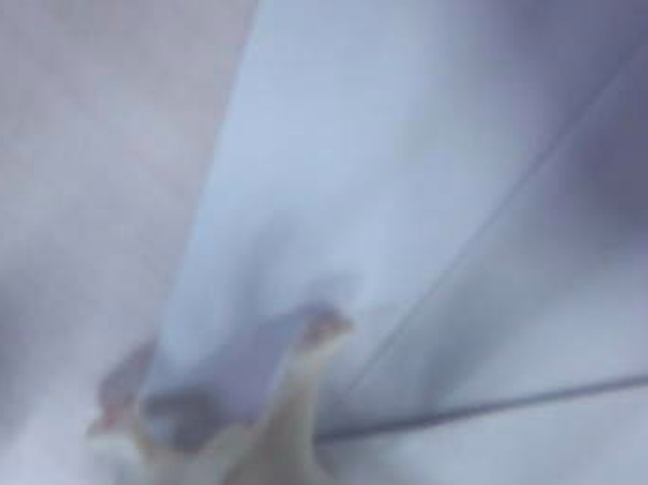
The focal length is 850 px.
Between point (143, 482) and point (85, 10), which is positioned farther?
point (143, 482)

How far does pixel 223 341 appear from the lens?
110mm

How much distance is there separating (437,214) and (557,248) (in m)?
0.016

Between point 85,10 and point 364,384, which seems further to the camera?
point 364,384

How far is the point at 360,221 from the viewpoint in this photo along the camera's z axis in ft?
0.347

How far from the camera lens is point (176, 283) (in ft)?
0.350

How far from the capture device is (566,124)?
103 mm

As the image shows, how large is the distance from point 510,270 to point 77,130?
0.184 ft

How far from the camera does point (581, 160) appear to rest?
4.13 inches

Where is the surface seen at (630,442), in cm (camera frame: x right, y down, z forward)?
(4.1, 2.7, 12.1)

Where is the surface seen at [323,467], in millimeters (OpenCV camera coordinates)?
(0, 31, 118)

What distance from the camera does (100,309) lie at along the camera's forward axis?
0.107 metres

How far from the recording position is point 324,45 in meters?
0.097

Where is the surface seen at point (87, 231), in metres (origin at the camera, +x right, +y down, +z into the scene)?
(-0.029, -0.001, 0.103)

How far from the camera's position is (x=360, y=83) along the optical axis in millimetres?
99

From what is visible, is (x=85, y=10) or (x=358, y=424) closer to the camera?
(x=85, y=10)

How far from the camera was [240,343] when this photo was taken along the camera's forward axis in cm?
11.1

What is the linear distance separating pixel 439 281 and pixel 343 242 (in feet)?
0.044

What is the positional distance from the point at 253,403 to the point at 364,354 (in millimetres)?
16

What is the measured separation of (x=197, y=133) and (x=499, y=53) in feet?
0.118
